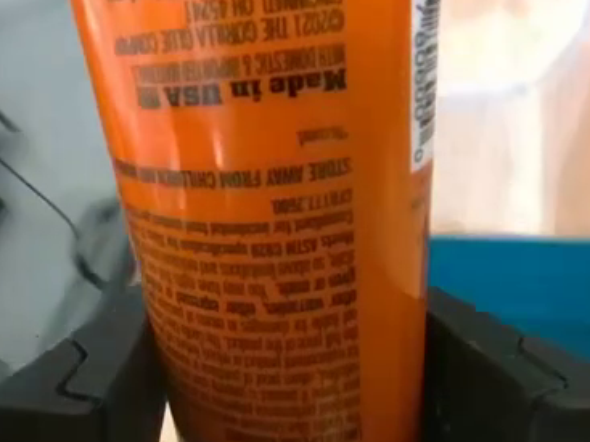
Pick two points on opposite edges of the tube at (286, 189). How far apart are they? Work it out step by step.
Real size ≈ 4.2 cm
Endpoints: (119, 189), (430, 189)
Size in the image = 430 - 119 = 311 px
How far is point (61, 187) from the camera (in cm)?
231.0
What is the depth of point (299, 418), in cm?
7.1
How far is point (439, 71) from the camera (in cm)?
40.4
